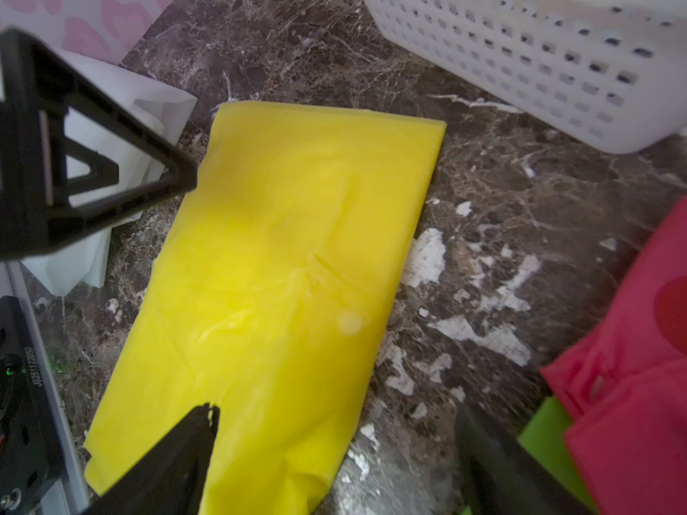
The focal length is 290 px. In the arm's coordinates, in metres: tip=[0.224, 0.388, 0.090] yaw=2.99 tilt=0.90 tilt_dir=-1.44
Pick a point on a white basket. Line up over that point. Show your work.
White basket: pixel (620, 74)
Going straight down, the gripper lands at: (376, 406)
Offset right in the picture ≈ 0.117 m
Offset up in the picture ≈ 0.117 m
Picture right, in the arm's axes = (cos(yaw), sin(yaw)) = (cos(2.99), sin(2.99)) = (-0.989, 0.151)
Picture up, in the arm's axes = (-sin(yaw), cos(yaw)) = (-0.151, -0.989)
Move = offset right × picture right + offset up × picture up = 0.117 × (-0.989, 0.151) + 0.117 × (-0.151, -0.989) = (-0.133, -0.098) m
New position = tip + move = (0.224, 0.388) + (-0.133, -0.098) = (0.091, 0.290) m
Length of the move = √((-0.133)² + (-0.098)²) = 0.165 m
Lined up before moving (within 0.02 m)? 0.165 ≥ 0.02, so no
